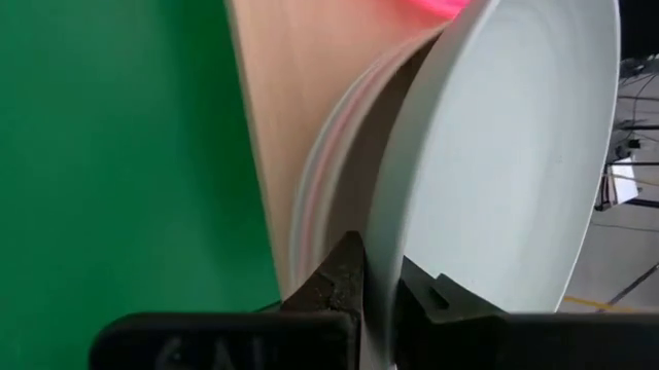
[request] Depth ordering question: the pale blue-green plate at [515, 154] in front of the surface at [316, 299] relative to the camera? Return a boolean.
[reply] false
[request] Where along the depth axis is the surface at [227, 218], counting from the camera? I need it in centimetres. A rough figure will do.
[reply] 29
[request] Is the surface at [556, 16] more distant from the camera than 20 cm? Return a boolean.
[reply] false
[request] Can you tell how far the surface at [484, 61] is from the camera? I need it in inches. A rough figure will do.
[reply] 5
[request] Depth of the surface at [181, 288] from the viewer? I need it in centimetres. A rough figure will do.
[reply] 28
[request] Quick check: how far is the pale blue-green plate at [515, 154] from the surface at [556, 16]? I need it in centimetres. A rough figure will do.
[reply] 6
